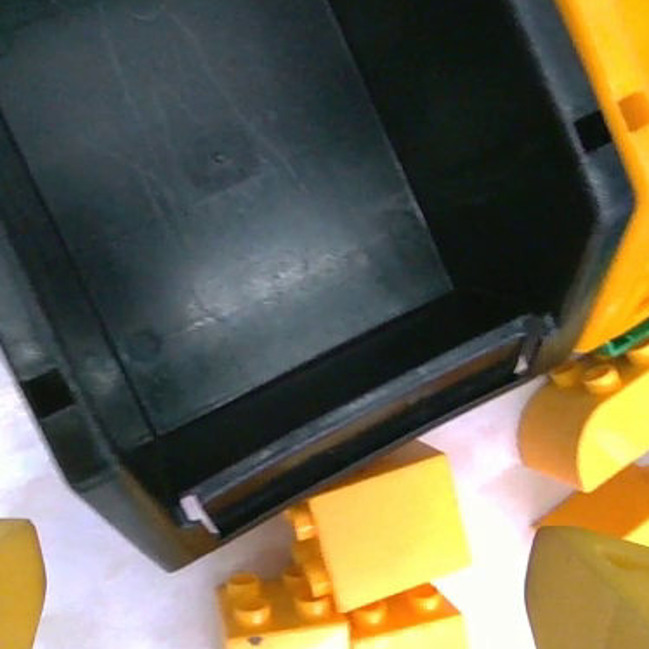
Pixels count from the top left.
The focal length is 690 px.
- If the yellow brick located at (382, 533) stays put, which way does the black bin located at (266, 157) go to reach it, right or left?
1: right
2: left
- 1: right
- Is the yellow brick located at (382, 533) narrow enough to fit in a gripper that opens to 1.4 centimetres?
1: No
2: Yes
- 1: No
- If the robot picked up the black bin located at (266, 157), which way would it have to carry it in the image to reach the yellow brick located at (382, 533), down or up?
1: down
2: up
- 1: down
